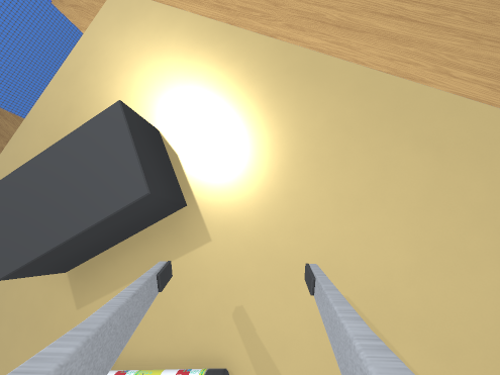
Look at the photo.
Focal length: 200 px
1. Relative to the gripper, how far over to the left or right is the box at (84, 195), in mm?
left: 109 millimeters
2. By how much, and which way, is point (264, 57) off to the side of the gripper, in mm?
right: 16 millimeters
3. find the forward offset of point (492, 200) from the fingertips along the tool axis
[mm]
23 millimeters
4. Relative to the claw's center line in the wrist camera, how far up or down is the box at (84, 195), in mm?
up: 33 millimeters
5. Where's point (165, 213) relative to the claw, left or right?
left
